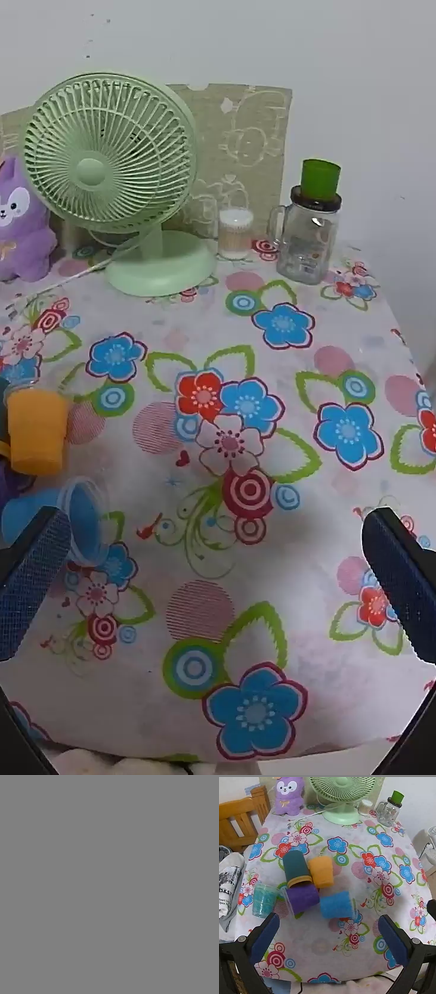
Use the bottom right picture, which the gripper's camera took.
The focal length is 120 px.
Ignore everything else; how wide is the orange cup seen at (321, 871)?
6.0 centimetres
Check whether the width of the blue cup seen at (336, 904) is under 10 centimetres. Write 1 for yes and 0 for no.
1
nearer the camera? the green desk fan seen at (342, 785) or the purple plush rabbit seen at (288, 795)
the green desk fan
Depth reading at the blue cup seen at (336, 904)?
27.2 centimetres
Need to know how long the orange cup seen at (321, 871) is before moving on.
8.5 centimetres
